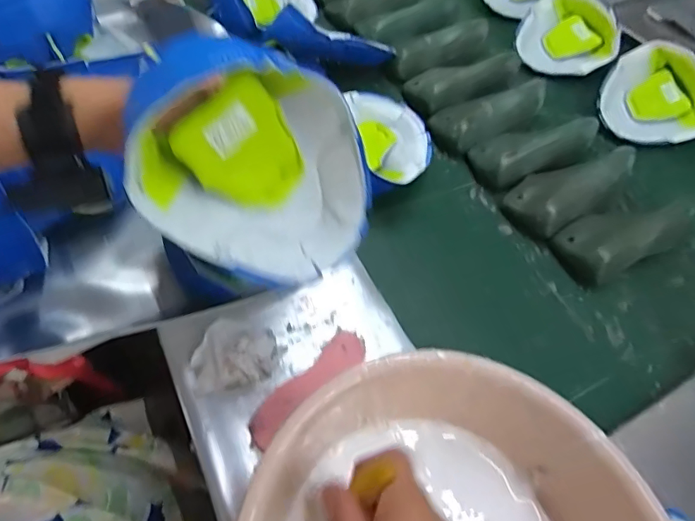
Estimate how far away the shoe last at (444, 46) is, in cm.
90.9
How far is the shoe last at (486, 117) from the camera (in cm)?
80.2
